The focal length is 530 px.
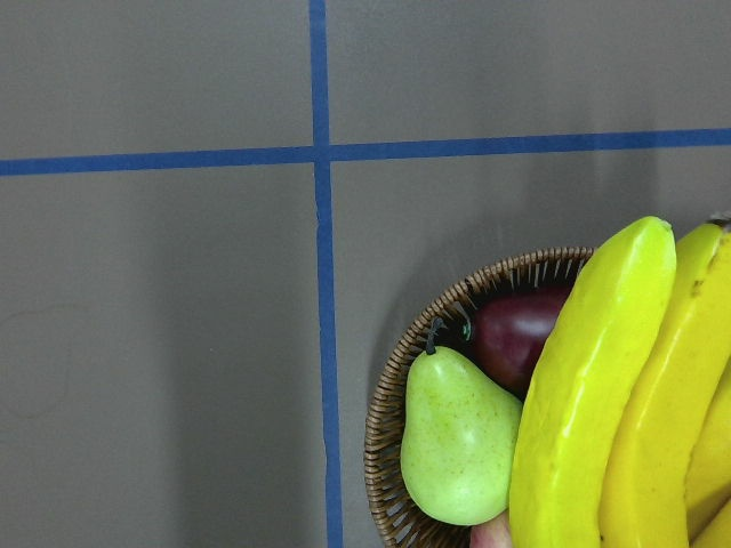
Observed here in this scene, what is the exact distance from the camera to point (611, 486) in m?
0.235

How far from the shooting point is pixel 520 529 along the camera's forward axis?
0.782ft

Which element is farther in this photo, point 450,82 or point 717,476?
point 450,82

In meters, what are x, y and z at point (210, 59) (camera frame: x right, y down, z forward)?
(-0.097, -0.133, 0.329)

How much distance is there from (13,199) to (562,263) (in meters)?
0.341

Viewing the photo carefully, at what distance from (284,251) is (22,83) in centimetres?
20.0

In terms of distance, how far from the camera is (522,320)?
27.3 cm

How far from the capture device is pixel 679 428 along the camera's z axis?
0.231m

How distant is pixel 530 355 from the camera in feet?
0.881

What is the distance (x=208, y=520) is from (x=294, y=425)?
3.38 inches

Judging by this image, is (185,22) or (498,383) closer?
(498,383)

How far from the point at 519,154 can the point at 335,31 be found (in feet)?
0.447

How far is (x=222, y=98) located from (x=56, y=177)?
119mm

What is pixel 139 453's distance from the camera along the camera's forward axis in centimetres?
34.5

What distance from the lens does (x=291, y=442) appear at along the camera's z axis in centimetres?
34.0

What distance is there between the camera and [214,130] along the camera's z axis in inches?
13.03

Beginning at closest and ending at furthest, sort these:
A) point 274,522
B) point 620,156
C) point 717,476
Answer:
point 717,476 → point 620,156 → point 274,522

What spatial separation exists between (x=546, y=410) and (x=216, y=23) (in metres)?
0.292

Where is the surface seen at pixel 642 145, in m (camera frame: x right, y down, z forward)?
(0.168, -0.077, 0.320)

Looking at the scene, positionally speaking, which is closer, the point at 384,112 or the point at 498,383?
the point at 498,383

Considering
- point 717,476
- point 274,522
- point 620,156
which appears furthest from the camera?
point 274,522

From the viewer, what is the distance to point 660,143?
32.0 centimetres

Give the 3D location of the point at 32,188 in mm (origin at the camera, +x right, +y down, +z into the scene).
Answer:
(-215, -54, 338)
